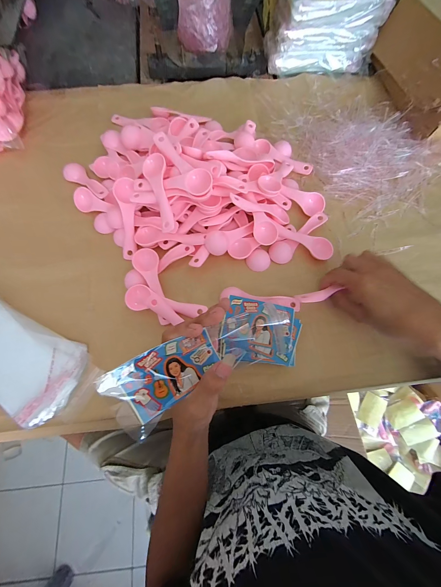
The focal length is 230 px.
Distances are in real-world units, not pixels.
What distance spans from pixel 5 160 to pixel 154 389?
49.6 cm

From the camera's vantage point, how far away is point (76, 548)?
960mm

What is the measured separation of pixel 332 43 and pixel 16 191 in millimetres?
656

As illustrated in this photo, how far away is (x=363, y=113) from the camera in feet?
1.510

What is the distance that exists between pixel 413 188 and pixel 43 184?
632 millimetres

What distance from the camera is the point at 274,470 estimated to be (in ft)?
1.037

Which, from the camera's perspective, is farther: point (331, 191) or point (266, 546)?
point (331, 191)

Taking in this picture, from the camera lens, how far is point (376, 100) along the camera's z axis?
476mm

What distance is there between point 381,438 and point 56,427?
2.843 feet

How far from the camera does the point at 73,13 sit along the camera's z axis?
0.554m

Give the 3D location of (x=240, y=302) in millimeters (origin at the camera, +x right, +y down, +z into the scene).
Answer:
(27, 12, 316)

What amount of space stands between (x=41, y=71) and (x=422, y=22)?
71.2 centimetres

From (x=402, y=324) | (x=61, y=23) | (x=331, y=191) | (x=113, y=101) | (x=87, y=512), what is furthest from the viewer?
(x=87, y=512)

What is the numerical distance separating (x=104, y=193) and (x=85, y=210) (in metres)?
0.043

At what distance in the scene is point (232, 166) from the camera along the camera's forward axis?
0.359 m

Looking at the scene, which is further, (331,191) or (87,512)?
(87,512)

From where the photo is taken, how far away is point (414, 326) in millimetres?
242

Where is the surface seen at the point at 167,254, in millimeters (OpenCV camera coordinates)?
(-77, -57, 339)

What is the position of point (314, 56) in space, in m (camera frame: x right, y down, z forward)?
(0.192, -0.487, 0.480)

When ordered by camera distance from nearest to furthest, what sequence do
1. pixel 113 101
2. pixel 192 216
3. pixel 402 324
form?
1. pixel 402 324
2. pixel 192 216
3. pixel 113 101

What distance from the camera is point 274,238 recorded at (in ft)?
1.123

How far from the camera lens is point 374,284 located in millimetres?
270
